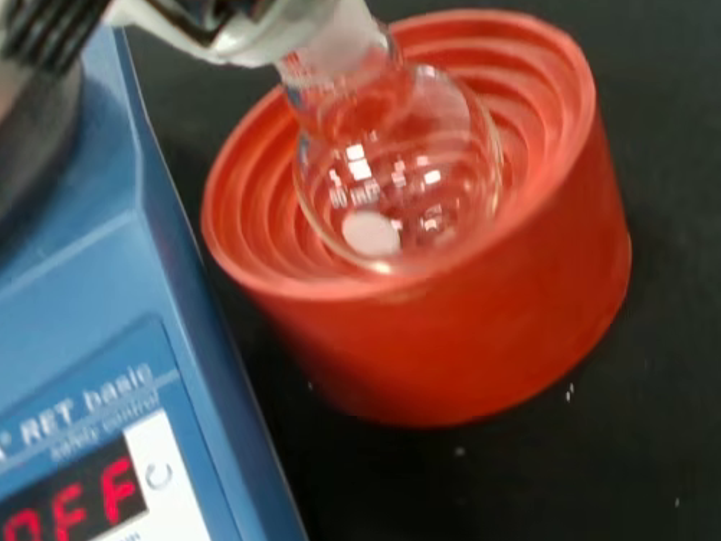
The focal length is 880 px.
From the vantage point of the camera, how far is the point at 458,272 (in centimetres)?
16.7

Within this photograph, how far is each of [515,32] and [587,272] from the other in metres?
0.062

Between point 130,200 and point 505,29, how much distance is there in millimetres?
97

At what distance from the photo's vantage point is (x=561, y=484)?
181 mm

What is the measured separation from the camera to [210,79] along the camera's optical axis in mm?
350

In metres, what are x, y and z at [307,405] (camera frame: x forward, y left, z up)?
(0.221, 0.013, -0.034)

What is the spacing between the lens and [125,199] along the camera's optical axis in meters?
0.195

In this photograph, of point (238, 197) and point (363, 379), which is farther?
point (238, 197)

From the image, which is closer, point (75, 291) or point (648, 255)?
point (75, 291)

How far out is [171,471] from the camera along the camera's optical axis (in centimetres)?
15.4

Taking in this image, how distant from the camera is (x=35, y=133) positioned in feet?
0.702

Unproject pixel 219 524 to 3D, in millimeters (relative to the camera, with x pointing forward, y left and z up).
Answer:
(147, 24, -43)

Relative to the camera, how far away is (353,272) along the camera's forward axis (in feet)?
0.648

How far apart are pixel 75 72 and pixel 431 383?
0.126 m

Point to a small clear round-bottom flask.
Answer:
(395, 158)

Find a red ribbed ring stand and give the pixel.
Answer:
(495, 314)

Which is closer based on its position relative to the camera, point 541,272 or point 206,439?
point 206,439

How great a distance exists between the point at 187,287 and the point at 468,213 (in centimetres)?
6.1

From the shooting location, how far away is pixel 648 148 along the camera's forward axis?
9.26 inches
